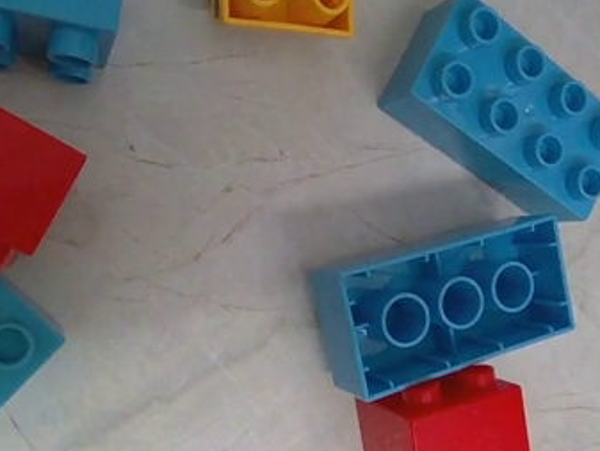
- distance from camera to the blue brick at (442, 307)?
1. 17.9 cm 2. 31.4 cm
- 1. 17.9 cm
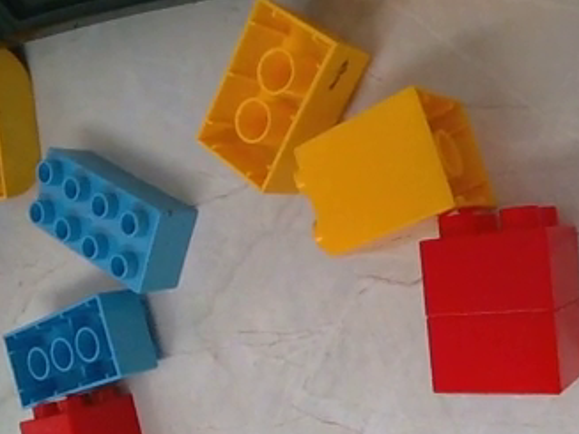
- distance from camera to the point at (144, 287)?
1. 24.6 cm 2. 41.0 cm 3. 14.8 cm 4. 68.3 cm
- 1. 24.6 cm
